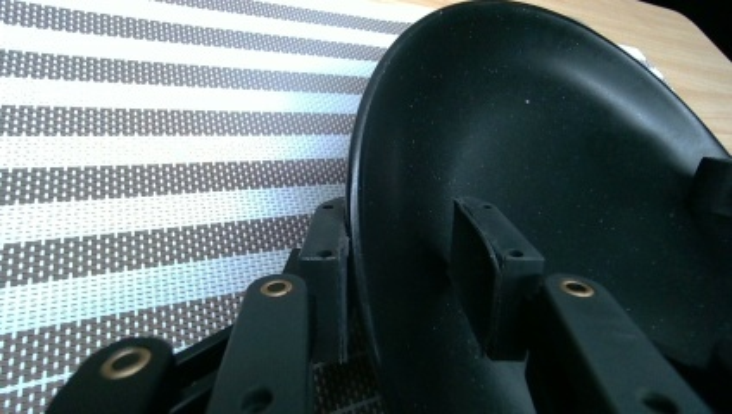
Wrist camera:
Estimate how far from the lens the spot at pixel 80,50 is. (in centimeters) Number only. 12.6
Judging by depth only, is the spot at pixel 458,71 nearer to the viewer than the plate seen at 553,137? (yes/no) Yes
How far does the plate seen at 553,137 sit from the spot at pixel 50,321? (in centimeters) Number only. 18.9
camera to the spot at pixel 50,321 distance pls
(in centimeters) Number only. 8.7
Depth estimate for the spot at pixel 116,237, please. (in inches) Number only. 4.0
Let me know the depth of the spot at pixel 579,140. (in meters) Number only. 0.175
